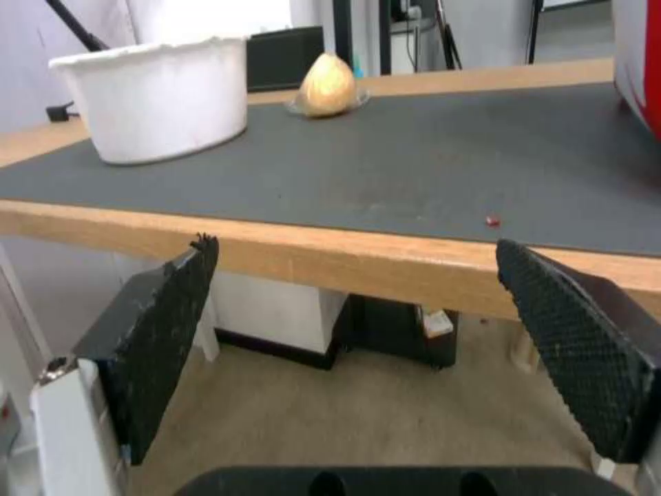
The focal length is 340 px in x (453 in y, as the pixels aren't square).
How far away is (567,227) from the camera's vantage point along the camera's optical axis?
0.224 metres

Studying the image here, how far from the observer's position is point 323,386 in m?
1.177

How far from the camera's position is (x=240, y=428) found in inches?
43.48

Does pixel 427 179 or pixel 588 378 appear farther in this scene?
pixel 427 179

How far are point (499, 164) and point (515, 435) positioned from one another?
89.0 centimetres

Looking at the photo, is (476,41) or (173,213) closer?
(173,213)

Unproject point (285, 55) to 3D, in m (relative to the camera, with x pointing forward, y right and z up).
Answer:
(0.779, -0.109, 0.329)

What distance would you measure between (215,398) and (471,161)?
1150mm

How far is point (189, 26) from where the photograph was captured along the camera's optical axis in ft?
3.237

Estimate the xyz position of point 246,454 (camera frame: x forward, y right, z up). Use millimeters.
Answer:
(1032, -266, -484)

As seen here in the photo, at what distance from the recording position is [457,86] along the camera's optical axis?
58.4cm

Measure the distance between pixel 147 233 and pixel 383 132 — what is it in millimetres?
272

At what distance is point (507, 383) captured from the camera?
3.592ft

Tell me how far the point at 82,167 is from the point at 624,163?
0.616 meters

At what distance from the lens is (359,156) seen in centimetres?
35.8

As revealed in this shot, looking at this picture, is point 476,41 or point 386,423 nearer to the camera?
point 386,423

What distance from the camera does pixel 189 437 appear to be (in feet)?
3.650

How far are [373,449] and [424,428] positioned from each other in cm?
16.4

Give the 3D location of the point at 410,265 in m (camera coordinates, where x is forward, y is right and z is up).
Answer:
(0.229, 0.052, -0.010)

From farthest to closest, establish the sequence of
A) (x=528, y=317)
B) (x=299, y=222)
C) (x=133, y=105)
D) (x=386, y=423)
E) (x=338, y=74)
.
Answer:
1. (x=386, y=423)
2. (x=338, y=74)
3. (x=133, y=105)
4. (x=299, y=222)
5. (x=528, y=317)

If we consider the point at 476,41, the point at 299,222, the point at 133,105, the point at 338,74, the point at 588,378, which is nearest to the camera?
the point at 588,378

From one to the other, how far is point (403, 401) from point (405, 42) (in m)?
1.459

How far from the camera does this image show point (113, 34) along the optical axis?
1041 millimetres
